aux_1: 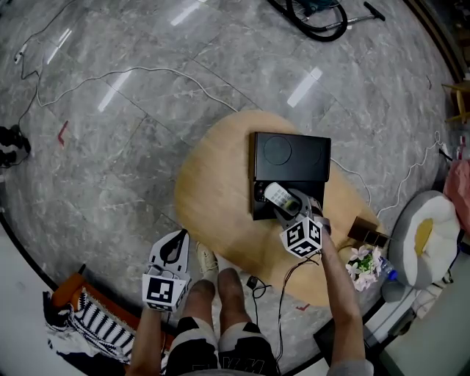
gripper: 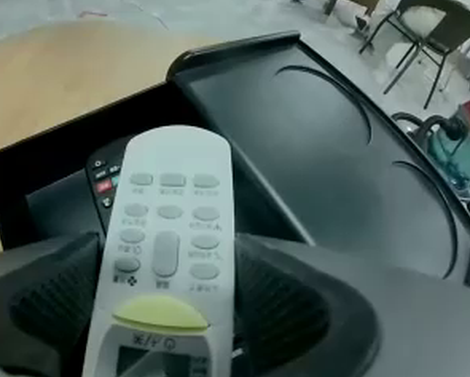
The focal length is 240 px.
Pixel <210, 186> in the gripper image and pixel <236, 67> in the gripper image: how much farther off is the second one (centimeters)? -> about 5.0 centimetres
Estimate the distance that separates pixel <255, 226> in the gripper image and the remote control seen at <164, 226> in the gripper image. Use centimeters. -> about 5.6 centimetres
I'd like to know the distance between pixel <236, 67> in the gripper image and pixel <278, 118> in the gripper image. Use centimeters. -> about 4.8 centimetres
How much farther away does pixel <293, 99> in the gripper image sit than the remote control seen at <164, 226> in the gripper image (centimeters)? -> about 6.6 centimetres
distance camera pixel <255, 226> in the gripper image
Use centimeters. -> about 13.7 centimetres
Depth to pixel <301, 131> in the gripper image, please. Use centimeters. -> about 15.1 centimetres
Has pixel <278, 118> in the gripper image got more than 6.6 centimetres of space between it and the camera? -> yes
